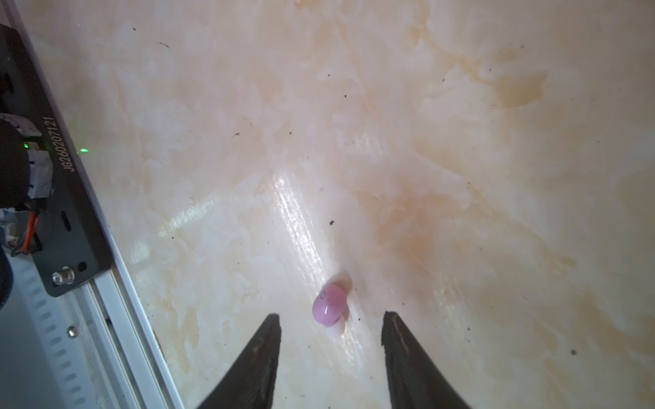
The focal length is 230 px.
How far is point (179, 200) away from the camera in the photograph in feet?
0.519

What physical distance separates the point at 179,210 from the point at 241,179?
0.177 feet

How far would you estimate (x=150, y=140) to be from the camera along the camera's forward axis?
16.0 cm

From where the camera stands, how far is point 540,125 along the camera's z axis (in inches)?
4.13

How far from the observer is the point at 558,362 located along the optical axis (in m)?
0.111

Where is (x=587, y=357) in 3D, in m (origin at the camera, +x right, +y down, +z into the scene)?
(0.122, 0.071, 0.108)

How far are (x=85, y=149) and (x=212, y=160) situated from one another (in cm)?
11.6

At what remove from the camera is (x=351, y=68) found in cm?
12.3

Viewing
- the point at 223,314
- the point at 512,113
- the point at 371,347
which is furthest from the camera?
the point at 223,314

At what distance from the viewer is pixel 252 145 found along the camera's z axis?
14.1 centimetres

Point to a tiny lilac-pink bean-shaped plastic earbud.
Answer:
[329,309]

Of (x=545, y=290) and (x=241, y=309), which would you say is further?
(x=241, y=309)

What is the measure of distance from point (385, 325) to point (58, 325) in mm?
280

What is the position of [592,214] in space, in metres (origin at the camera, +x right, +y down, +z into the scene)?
(0.119, 0.008, 0.103)

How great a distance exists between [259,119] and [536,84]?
142 mm

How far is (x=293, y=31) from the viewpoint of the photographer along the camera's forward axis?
12.9 centimetres

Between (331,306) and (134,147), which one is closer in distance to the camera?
(331,306)

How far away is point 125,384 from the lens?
18.7 cm
